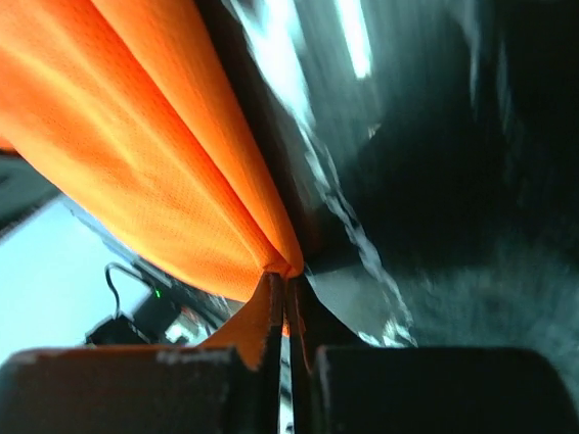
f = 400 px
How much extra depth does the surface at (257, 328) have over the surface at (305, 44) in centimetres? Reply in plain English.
The range offset of the surface at (257, 328) beyond the surface at (305, 44) is 2.6 cm.
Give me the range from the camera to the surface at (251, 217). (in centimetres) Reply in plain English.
In this image, the depth of the surface at (251, 217) is roughly 11.6 cm.
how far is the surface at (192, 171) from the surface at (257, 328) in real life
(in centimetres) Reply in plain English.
A string stretched from the surface at (257, 328) to the surface at (192, 171) would measure 4.8 cm.
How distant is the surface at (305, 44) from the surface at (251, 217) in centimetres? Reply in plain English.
The estimated distance from the surface at (305, 44) to the surface at (251, 217) is 6.3 cm.
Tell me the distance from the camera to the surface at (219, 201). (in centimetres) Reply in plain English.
The estimated depth of the surface at (219, 201) from the camera is 11.4 cm.
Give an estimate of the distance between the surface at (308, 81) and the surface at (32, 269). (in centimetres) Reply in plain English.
As the crow flies, the surface at (308, 81) to the surface at (32, 269) is 87.0 cm.
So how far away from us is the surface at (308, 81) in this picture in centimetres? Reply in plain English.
The surface at (308, 81) sits 6.6 cm from the camera.
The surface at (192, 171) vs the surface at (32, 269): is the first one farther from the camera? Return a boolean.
false
